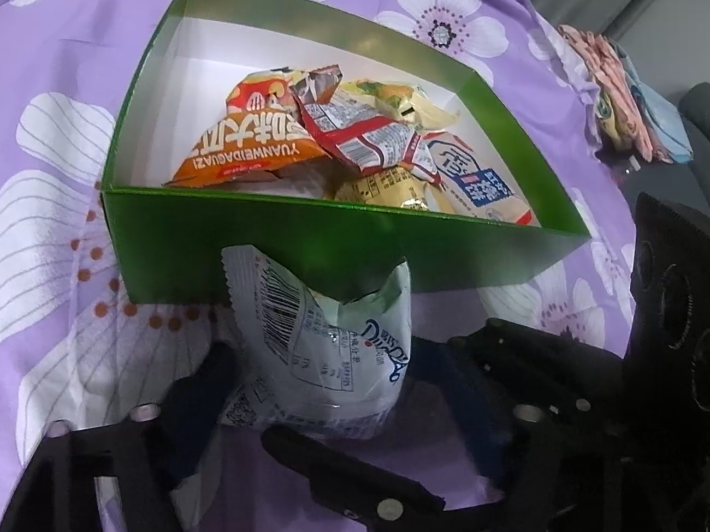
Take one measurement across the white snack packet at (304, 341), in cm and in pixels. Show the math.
True size ≈ 5.3 cm
Edges: (242, 335), (409, 353)
Apparent size = √((409 - 242)² + (353 - 335)²) = 168 px
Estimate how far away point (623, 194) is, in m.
0.593
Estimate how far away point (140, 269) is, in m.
0.095
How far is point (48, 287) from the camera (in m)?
0.097
